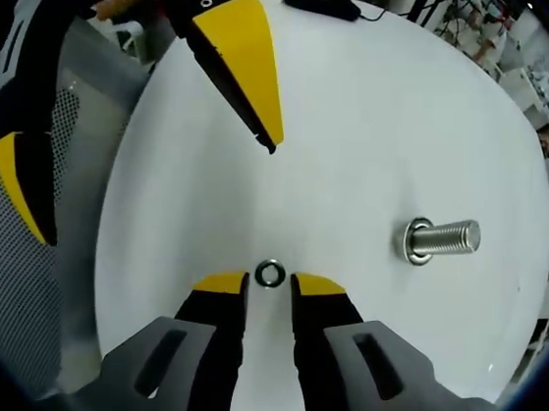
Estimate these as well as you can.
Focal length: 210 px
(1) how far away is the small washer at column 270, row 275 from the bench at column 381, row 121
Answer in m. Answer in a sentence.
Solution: The distance of the bench at column 381, row 121 from the small washer at column 270, row 275 is about 0.153 meters.
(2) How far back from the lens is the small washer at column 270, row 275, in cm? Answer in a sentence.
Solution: The small washer at column 270, row 275 is at a depth of 12.3 centimeters.
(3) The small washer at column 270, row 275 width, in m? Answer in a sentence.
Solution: To fit around the small washer at column 270, row 275, the fingers should spread 0.019 meters.
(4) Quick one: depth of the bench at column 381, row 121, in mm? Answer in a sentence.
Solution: The bench at column 381, row 121 sits 154 millimeters from the camera.
